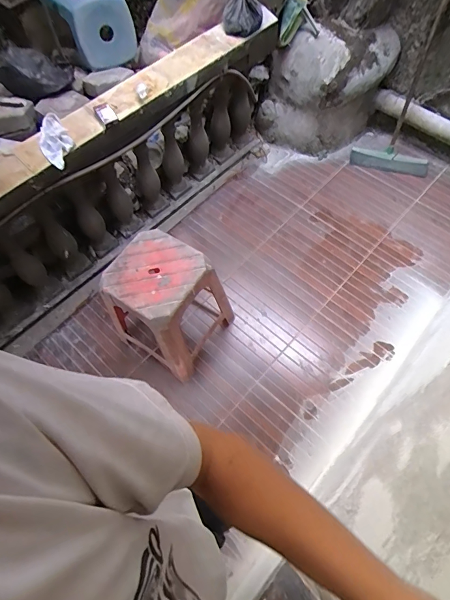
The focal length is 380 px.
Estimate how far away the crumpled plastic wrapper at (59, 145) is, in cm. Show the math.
Endpoints: (50, 112), (62, 170)
Physical span ~ 19.3 cm
Apparent span = sqrt((62 - 50)**2 + (170 - 112)**2) = 59 px
Distance = focal length * physical span / apparent span = 380 * 19.3 / 59 = 124.3 cm
